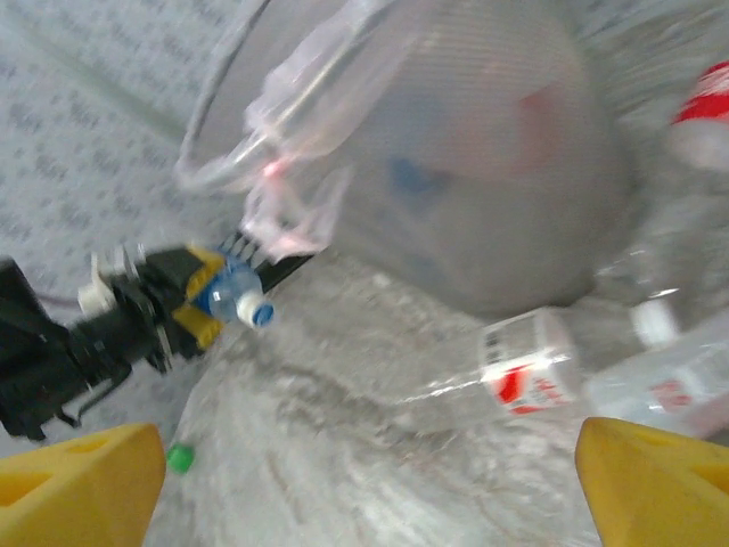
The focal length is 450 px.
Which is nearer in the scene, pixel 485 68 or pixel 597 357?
pixel 485 68

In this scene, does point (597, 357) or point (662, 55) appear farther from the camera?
point (662, 55)

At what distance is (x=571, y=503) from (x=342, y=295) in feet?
1.202

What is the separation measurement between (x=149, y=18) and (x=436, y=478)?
2.370ft

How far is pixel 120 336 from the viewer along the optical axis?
1.218 feet

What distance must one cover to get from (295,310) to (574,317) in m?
0.417

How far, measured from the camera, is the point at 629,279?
298 mm

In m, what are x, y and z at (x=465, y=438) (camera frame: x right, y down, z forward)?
(0.084, 0.139, 0.377)

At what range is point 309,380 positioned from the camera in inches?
22.42

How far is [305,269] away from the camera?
0.701 metres

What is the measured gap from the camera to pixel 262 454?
570mm

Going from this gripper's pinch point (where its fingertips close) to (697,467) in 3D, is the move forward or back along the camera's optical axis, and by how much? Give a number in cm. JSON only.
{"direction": "back", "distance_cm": 2.4}

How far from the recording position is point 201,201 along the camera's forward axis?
3.007 feet

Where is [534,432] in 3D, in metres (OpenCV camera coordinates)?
(0.129, 0.121, 0.337)

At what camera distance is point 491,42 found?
0.224 m

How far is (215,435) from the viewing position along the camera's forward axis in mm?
675

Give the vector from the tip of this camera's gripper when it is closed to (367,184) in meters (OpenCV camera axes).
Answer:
(0.000, -0.082, 0.139)

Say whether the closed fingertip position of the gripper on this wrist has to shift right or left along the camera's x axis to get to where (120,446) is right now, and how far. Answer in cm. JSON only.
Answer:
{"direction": "left", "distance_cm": 4.5}

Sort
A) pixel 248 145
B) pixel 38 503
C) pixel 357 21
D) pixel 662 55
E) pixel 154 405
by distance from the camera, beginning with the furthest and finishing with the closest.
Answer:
1. pixel 154 405
2. pixel 662 55
3. pixel 248 145
4. pixel 357 21
5. pixel 38 503

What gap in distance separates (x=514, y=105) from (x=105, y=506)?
0.259m

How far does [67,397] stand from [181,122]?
0.665 m

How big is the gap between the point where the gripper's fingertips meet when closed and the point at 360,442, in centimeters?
39.2

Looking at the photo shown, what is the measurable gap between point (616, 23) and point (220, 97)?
41.1 centimetres

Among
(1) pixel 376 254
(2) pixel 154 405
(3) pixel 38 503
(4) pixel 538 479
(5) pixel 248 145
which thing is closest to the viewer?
(3) pixel 38 503

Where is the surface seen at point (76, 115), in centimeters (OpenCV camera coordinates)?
(-51.1, -28.0, 77.8)

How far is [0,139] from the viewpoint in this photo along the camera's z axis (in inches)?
27.66
